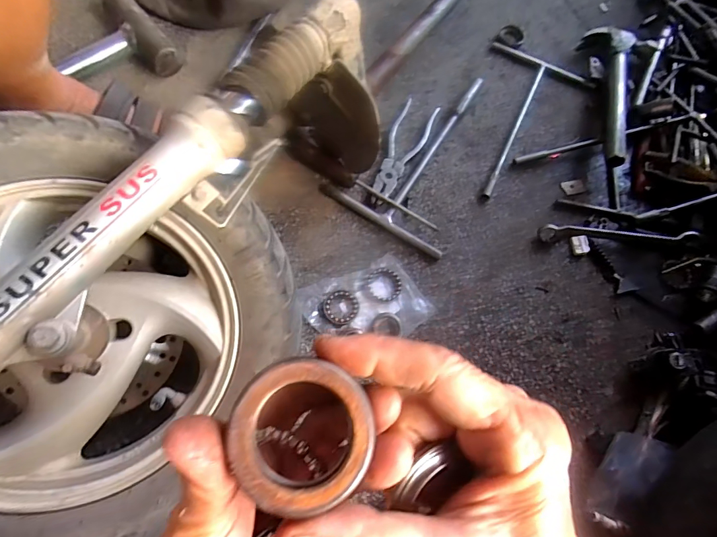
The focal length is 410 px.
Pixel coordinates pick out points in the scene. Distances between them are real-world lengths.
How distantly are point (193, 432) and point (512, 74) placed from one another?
0.714 meters

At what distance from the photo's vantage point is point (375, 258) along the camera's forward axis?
0.535 metres

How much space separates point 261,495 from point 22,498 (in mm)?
319

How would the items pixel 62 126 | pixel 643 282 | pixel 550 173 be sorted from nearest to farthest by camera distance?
pixel 62 126
pixel 643 282
pixel 550 173

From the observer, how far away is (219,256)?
395 mm

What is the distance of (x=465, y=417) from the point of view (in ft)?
0.452

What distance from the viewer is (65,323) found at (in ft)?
0.943

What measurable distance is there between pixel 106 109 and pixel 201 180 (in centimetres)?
23.6

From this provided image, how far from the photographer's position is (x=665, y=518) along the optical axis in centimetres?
40.1

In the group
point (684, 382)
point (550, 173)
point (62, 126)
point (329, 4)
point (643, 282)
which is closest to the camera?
point (62, 126)

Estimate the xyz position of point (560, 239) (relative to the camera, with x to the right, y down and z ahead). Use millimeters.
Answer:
(283, -40, 570)

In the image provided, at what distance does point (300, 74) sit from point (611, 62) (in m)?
0.541

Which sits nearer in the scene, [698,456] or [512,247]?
[698,456]

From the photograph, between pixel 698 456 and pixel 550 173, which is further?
pixel 550 173

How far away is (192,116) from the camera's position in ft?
1.060

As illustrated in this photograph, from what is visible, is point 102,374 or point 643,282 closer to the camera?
point 102,374

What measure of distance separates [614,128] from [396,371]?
0.609m

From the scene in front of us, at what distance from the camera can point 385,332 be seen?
50.7 cm

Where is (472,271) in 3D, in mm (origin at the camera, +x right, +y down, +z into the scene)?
(152, 4, 543)

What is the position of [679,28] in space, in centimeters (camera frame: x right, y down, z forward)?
(53.7, -40.2, 68.1)

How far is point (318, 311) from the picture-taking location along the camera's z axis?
500 millimetres

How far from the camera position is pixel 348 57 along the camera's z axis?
0.432 metres

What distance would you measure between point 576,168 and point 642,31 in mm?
326
